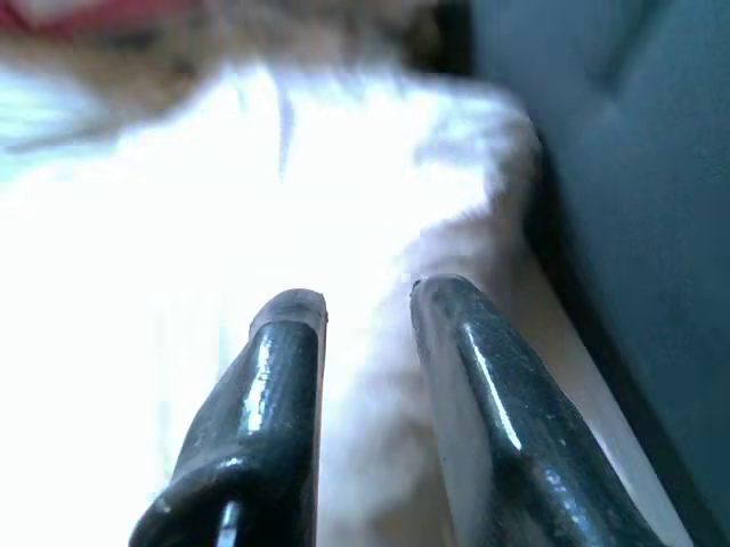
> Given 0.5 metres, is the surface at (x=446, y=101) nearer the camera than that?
Yes
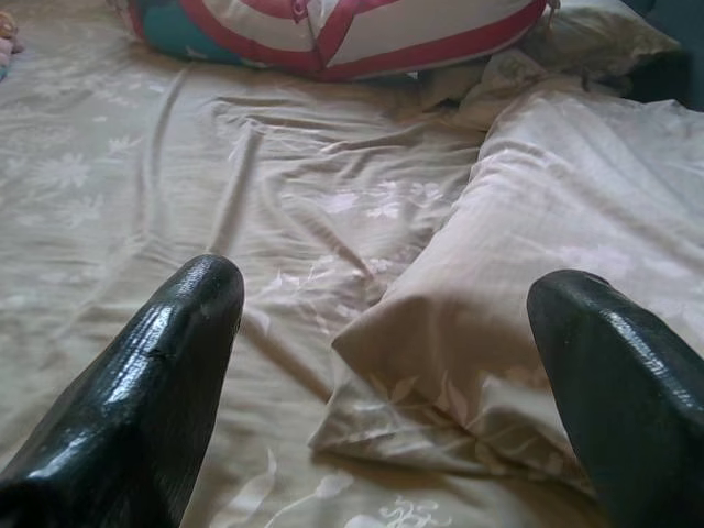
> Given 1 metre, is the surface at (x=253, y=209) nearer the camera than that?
Yes
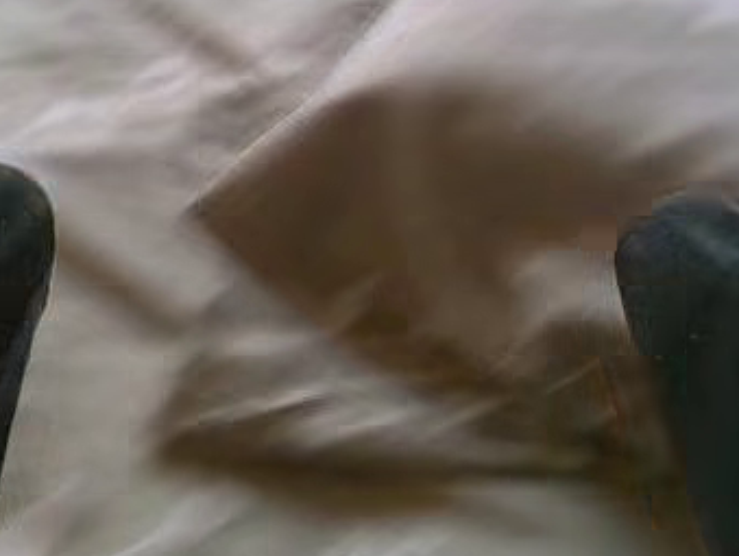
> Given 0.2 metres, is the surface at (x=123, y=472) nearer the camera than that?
No
